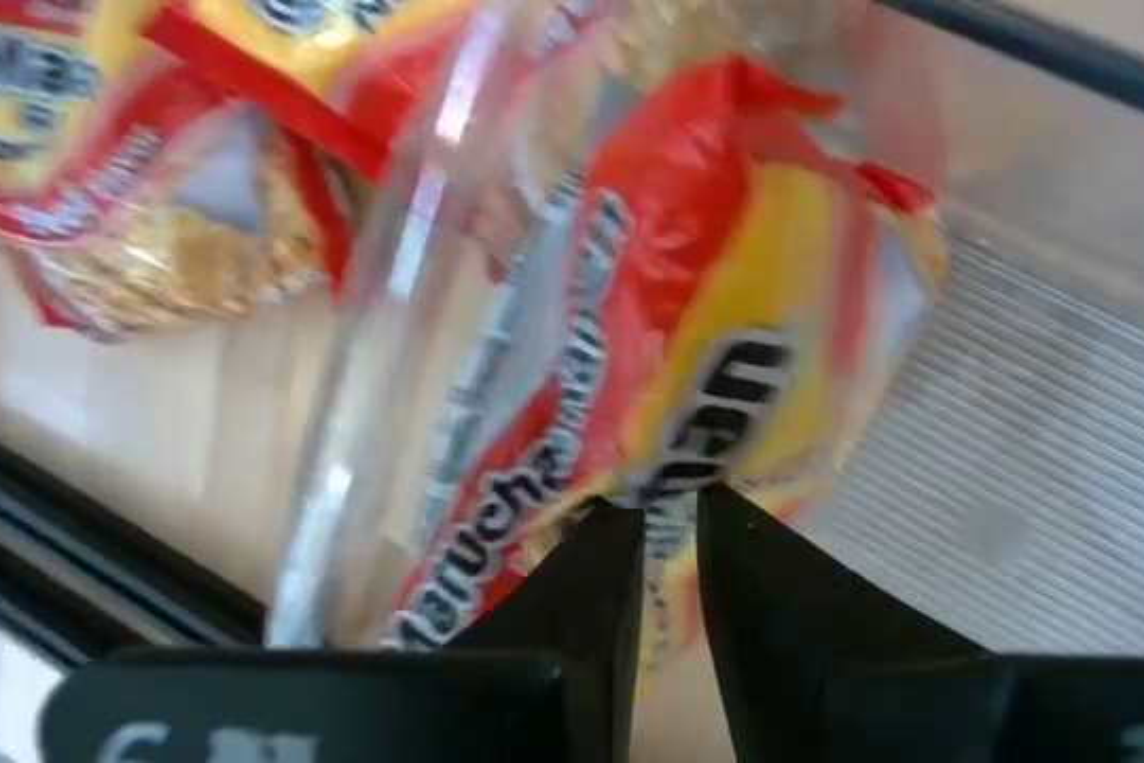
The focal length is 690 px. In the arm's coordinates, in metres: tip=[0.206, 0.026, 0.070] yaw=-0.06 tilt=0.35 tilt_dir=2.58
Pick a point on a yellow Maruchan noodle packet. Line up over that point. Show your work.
Yellow Maruchan noodle packet: at (155, 208)
Going straight down, the gripper lands at: (734, 403)
Gap right in the image ≈ -0.152 m
Gap up in the image ≈ 0.054 m
Image right, in the arm's axes = (cos(yaw), sin(yaw)) = (cos(-0.06), sin(-0.06)) = (0.998, -0.060)
Image up, in the arm's axes = (-sin(yaw), cos(yaw)) = (0.060, 0.998)
Move = gap right * image right + gap up * image up = -0.152 * (0.998, -0.060) + 0.054 * (0.060, 0.998) = (-0.148, 0.063) m
New position = tip + move = (0.206, 0.026) + (-0.148, 0.063) = (0.058, 0.089) m
Distance to move = sqrt((-0.148)^2 + 0.063^2) = 0.161 m
Lined up already (within 0.02 m)? 0.161 >= 0.02, so no
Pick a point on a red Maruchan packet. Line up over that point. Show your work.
Red Maruchan packet: at (715, 374)
Going straight down, the gripper lands at: (734, 403)
Gap right in the image ≈ 0.009 m (measured parallel to the ground, though from here the point appears left of the landing spot)
Gap up in the image ≈ 0.024 m
Image right, in the arm's axes = (cos(yaw), sin(yaw)) = (cos(-0.06), sin(-0.06)) = (0.998, -0.060)
Image up, in the arm's axes = (-sin(yaw), cos(yaw)) = (0.060, 0.998)
Move = gap right * image right + gap up * image up = 0.009 * (0.998, -0.060) + 0.024 * (0.060, 0.998) = (0.010, 0.023) m
New position = tip + move = (0.206, 0.026) + (0.010, 0.023) = (0.216, 0.049) m
Distance to move = sqrt(0.010^2 + 0.023^2) = 0.025 m
Lined up already (within 0.02 m)? 0.025 >= 0.02, so no
